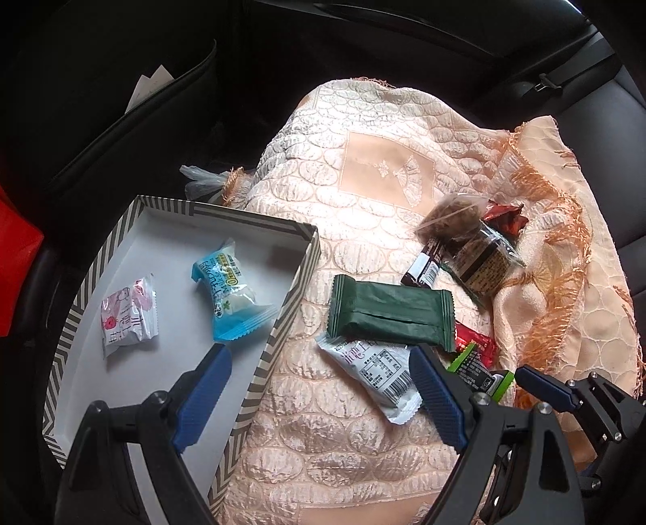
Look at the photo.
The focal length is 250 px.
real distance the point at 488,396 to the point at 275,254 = 179 millimeters
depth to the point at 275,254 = 203 millimeters
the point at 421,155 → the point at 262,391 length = 336 millimeters
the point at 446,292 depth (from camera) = 178 millimeters
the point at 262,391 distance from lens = 147 millimeters
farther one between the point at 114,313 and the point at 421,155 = the point at 421,155
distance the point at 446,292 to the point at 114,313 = 290 millimeters
